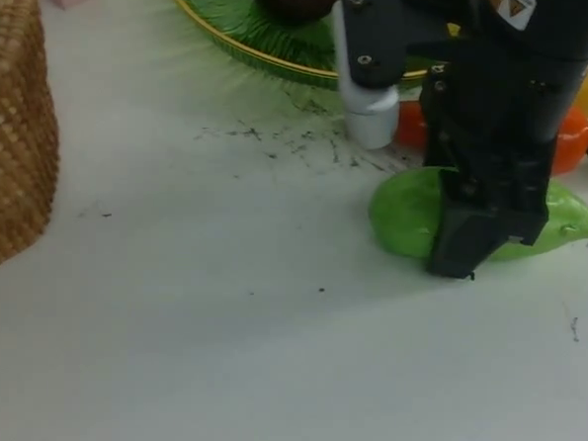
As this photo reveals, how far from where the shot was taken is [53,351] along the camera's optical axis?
428 millimetres

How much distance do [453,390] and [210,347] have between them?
12.3cm

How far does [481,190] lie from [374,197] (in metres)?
0.08

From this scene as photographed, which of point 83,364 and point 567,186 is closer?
point 83,364

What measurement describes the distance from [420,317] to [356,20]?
0.535ft

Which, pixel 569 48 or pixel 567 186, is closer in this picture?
pixel 569 48

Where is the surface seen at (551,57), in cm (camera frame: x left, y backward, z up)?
(-11.0, -38.0, 6.9)

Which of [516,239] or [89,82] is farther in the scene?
[89,82]

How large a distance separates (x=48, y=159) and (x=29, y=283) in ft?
0.21

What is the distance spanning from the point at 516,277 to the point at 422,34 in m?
0.16

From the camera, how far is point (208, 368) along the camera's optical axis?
43.4cm

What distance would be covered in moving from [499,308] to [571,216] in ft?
0.21

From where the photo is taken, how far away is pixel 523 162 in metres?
0.41

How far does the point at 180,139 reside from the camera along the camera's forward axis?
0.53 metres

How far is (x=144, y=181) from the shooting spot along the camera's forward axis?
0.51 metres

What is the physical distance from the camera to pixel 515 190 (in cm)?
41.3

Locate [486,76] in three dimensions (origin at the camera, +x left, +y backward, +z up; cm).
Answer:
(-8.5, -39.6, 6.4)

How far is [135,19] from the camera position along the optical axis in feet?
1.93

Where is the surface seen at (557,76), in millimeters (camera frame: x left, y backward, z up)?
(-114, -386, 62)

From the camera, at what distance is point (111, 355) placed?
43.1 cm

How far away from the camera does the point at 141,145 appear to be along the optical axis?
0.52m
